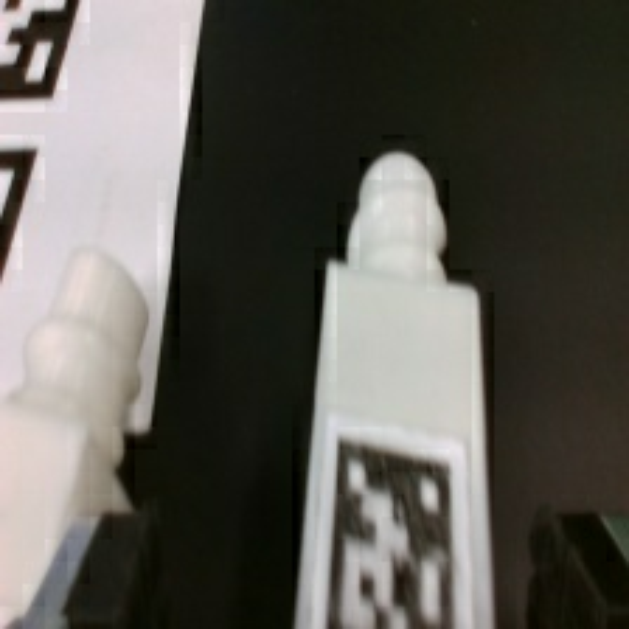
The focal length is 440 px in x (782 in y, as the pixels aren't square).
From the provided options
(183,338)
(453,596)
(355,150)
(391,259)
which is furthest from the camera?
(355,150)

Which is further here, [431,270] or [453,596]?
[431,270]

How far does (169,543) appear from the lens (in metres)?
0.102

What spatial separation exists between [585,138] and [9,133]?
0.622ft

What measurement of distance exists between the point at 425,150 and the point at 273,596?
0.090 meters

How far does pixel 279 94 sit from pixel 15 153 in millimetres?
87

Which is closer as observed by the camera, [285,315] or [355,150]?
[285,315]

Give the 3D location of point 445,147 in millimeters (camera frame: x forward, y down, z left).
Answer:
(143, -29, -41)

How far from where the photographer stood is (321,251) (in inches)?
5.12

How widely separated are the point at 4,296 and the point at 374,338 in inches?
4.29

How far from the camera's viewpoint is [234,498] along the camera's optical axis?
4.16 inches

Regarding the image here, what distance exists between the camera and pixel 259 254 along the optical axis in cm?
13.0

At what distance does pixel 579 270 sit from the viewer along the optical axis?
0.126m

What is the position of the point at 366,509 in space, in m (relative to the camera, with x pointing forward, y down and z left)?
(0.073, 0.019, -0.008)

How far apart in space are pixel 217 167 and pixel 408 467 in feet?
0.300

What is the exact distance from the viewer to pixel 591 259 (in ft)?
0.418

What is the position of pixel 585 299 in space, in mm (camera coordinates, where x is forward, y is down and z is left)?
(123, -2, -74)

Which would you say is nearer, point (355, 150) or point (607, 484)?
point (607, 484)

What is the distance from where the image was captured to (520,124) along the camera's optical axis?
0.146 meters

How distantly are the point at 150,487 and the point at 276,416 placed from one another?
3.1 centimetres

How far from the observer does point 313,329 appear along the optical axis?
0.121m

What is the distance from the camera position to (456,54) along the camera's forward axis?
15.9cm

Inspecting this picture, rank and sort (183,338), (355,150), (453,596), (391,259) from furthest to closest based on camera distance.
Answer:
(355,150) > (183,338) > (391,259) > (453,596)
